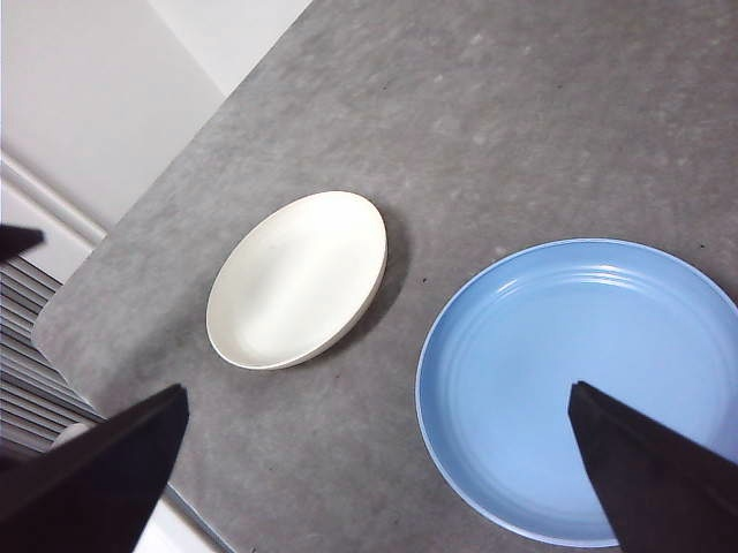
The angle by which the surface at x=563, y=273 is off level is 31 degrees.
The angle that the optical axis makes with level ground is 45 degrees.
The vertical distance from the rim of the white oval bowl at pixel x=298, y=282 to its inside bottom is 2 cm.
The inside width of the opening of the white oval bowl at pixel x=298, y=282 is 19 cm.
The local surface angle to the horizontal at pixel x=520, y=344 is 4 degrees.
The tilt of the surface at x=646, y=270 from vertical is 47 degrees.
